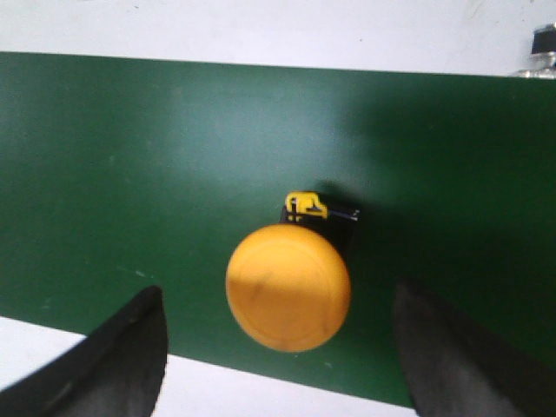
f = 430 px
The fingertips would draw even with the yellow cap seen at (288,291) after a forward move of 12 mm.
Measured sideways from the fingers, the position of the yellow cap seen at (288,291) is 1 mm right.
